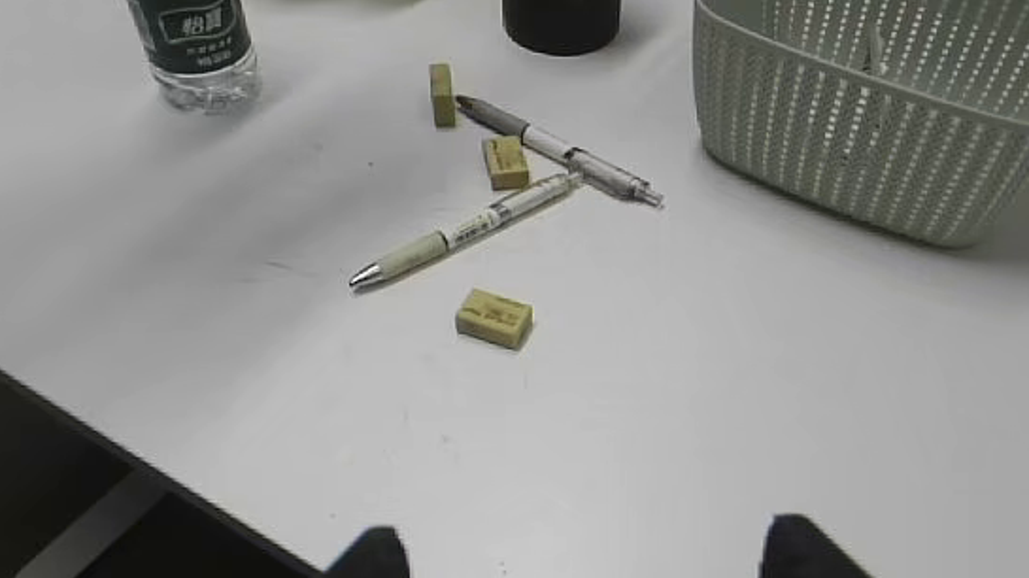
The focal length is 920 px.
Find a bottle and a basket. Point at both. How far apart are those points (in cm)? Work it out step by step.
Bottle: pixel (193, 33), depth ≈ 50.3 cm
Basket: pixel (903, 104), depth ≈ 43.7 cm
Difference across the image ≈ 36.5 cm
Depth difference = 50.3 - 43.7 = 6.6 cm
Straight-line distance = √(difference across the image² + depth difference²) = √(36.5² + 6.6²) = 37.1 cm
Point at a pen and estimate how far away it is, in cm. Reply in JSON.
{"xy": [597, 170], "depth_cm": 51.7}
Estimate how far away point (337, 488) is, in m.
0.39
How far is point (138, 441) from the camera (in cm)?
40.4
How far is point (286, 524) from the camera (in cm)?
38.1
